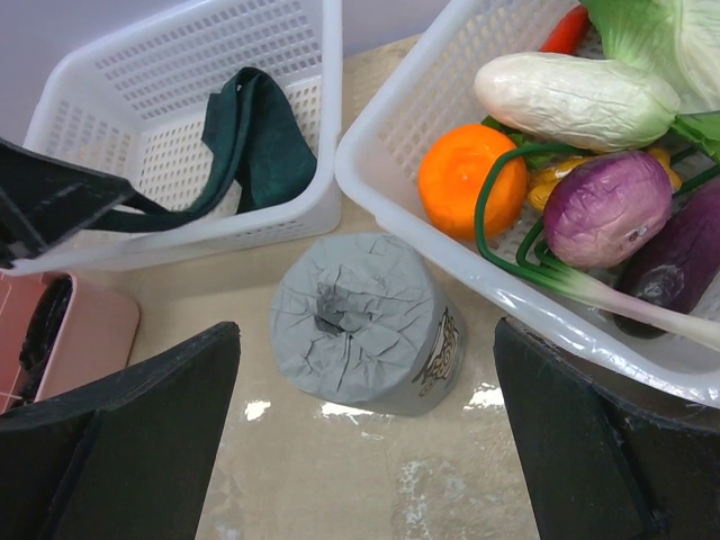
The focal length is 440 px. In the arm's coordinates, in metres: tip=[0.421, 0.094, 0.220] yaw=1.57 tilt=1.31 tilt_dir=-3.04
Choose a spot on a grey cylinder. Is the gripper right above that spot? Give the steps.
Grey cylinder: pixel (368, 334)
Where the gripper would land: (466, 404)
Offset right in the image ≈ -0.031 m
Offset up in the image ≈ 0.024 m
Image right, in the arm's axes = (cos(yaw), sin(yaw)) = (cos(1.57), sin(1.57)) = (0.001, 1.000)
Image up, in the arm's axes = (-sin(yaw), cos(yaw)) = (-1.000, 0.001)
Move = offset right · image right + offset up · image up = -0.031 · (0.001, 1.000) + 0.024 · (-1.000, 0.001) = (-0.024, -0.031) m
Goal = tip + move = (0.421, 0.094) + (-0.024, -0.031) = (0.397, 0.063) m
Length of the move = √((-0.024)² + (-0.031)²) = 0.039 m
Lined up (within 0.02 m)? 0.039 ≥ 0.02, so no
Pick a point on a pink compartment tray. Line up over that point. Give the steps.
Pink compartment tray: pixel (93, 343)
Where the gripper would land: (466, 404)
Offset right in the image ≈ -0.324 m
Offset up in the image ≈ 0.060 m
Image right, in the arm's axes = (cos(yaw), sin(yaw)) = (cos(1.57), sin(1.57)) = (0.001, 1.000)
Image up, in the arm's axes = (-sin(yaw), cos(yaw)) = (-1.000, 0.001)
Move = offset right · image right + offset up · image up = -0.324 · (0.001, 1.000) + 0.060 · (-1.000, 0.001) = (-0.060, -0.324) m
Goal = tip + move = (0.421, 0.094) + (-0.060, -0.324) = (0.361, -0.230) m
Length of the move = √((-0.060)² + (-0.324)²) = 0.330 m
Already lined up (within 0.02 m)? 0.330 ≥ 0.02, so no
